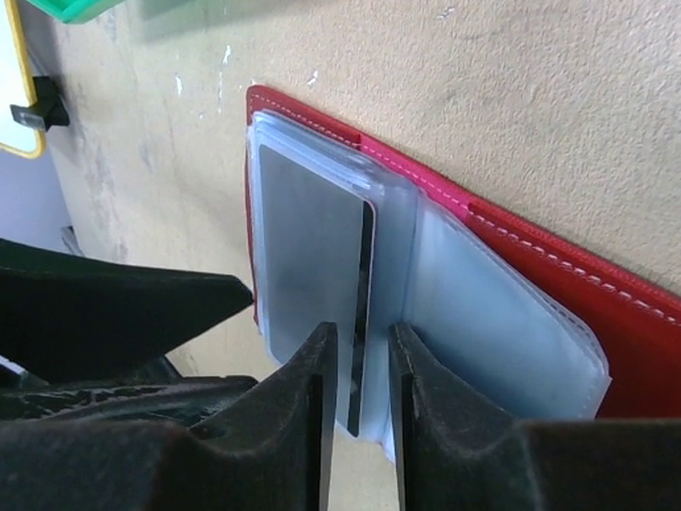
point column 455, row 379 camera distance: 3.8 in
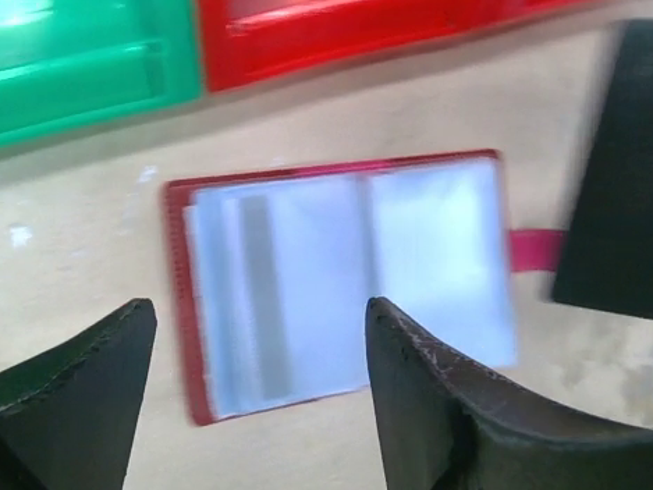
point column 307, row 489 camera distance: 10.0 in
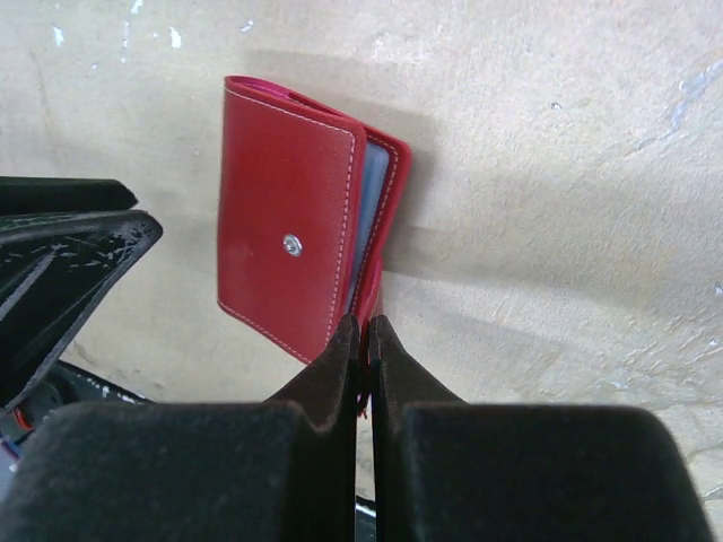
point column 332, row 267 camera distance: 6.3 in
